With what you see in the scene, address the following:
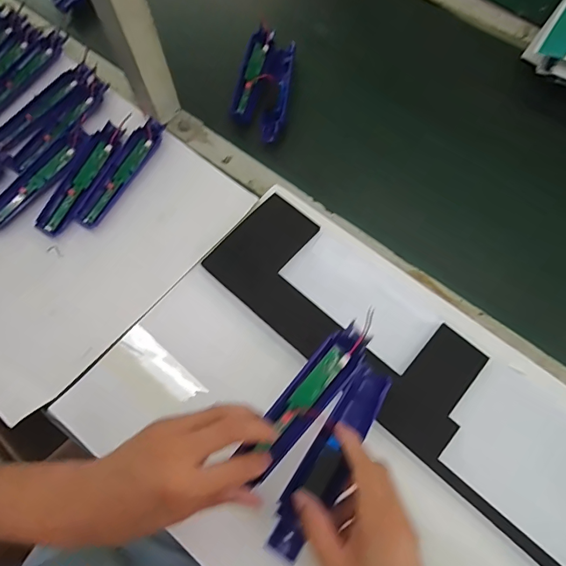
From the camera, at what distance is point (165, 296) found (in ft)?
1.61

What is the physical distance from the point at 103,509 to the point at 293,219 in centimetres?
35.8

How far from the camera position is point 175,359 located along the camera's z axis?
0.49 m

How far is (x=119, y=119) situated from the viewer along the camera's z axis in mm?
561

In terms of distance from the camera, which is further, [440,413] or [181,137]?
[181,137]

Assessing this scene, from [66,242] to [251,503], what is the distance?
1.239ft

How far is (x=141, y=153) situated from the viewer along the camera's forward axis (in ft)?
1.81

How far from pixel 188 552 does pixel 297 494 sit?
0.724ft

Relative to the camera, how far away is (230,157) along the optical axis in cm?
57.4

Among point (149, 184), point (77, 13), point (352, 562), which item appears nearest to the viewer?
point (352, 562)

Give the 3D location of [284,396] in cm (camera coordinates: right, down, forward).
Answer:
(0.2, 9.7, 36.0)

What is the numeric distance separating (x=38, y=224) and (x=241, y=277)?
0.25m

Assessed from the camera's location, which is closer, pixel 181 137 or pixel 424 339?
pixel 424 339

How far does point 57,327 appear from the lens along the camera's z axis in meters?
0.48

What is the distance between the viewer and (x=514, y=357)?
0.46 metres

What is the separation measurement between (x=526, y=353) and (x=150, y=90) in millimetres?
549

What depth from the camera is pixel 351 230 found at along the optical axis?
20.86 inches

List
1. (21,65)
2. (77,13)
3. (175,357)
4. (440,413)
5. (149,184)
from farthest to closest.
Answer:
(77,13)
(21,65)
(149,184)
(175,357)
(440,413)

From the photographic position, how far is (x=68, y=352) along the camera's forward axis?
46.0 cm

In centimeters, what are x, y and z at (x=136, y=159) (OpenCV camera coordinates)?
(-19.1, -16.1, 55.0)

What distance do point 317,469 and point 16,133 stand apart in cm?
56.8

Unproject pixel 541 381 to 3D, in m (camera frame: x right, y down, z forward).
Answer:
(0.278, 0.106, 0.454)
